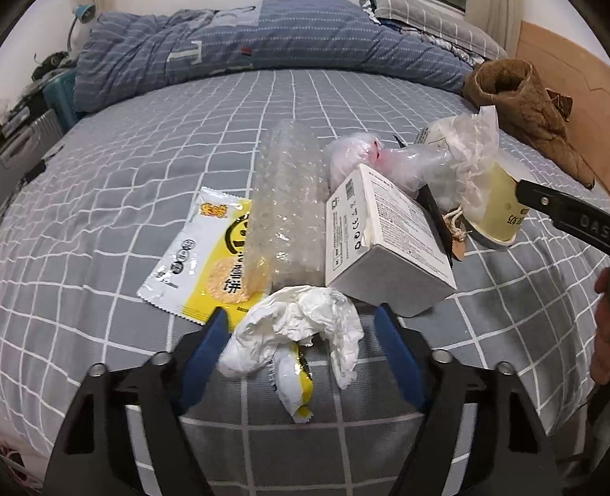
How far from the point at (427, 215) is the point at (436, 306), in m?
Roughly 0.06 m.
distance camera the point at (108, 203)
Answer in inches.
Roughly 8 in.
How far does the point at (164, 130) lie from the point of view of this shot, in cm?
Around 32 cm.
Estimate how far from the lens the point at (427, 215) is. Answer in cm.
Approximately 15 cm.
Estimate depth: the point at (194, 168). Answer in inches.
9 in, roughly.
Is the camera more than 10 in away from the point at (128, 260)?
No.
